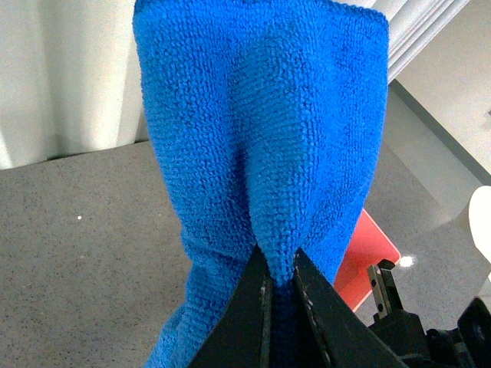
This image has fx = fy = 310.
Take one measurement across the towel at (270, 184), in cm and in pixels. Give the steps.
Real size ≈ 7.9 cm
Edges: (166, 184), (370, 184)
Apparent size = 370 - 166 = 204 px
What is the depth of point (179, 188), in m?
0.102
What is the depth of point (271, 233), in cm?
8.5
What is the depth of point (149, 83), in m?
0.095
